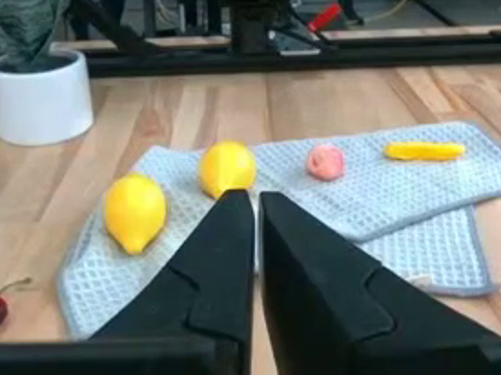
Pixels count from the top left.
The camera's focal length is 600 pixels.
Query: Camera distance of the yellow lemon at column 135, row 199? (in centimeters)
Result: The yellow lemon at column 135, row 199 sits about 40.6 cm away.
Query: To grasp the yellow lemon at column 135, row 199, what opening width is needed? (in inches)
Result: 1.7 in wide.
